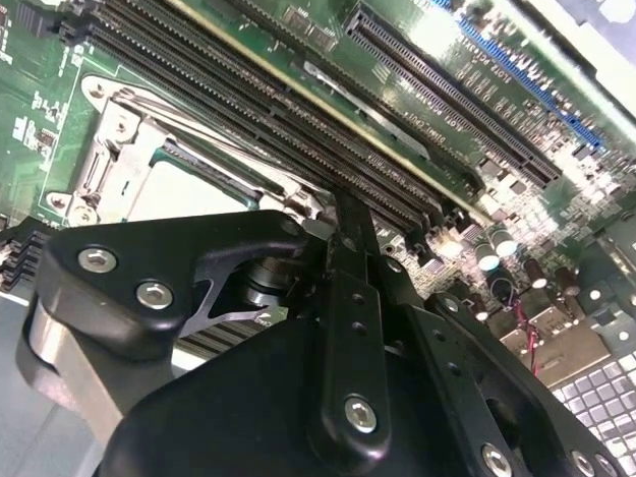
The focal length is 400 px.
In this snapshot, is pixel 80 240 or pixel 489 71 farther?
pixel 489 71

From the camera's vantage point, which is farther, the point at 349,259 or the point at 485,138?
the point at 485,138

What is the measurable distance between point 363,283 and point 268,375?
0.037m

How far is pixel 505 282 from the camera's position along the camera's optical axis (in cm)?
17.4

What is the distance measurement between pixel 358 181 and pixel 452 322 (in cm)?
6.8

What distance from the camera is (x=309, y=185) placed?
0.512 feet

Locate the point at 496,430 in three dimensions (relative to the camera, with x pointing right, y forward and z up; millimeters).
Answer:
(31, 70, -34)

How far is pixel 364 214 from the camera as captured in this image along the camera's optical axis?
0.486 ft

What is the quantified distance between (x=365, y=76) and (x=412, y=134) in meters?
0.027

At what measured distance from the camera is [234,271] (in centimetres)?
10.7

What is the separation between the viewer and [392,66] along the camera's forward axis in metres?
0.120

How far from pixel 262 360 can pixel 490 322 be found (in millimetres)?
157

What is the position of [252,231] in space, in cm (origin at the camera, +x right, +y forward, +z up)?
(-1.7, 10.3, 0.2)

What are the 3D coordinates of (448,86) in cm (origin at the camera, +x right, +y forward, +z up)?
(4.0, 12.3, 4.7)

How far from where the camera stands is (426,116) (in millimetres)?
140

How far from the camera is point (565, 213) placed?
162 millimetres

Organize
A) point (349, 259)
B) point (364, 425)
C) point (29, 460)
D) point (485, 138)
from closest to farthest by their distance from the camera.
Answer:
point (364, 425) → point (349, 259) → point (485, 138) → point (29, 460)

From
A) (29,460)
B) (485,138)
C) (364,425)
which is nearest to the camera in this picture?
(364,425)

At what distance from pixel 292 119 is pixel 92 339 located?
9.6cm

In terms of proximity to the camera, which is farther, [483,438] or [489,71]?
[489,71]

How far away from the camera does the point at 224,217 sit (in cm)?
10.3

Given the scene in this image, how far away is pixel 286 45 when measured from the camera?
0.120 m

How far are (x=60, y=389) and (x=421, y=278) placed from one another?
148 mm
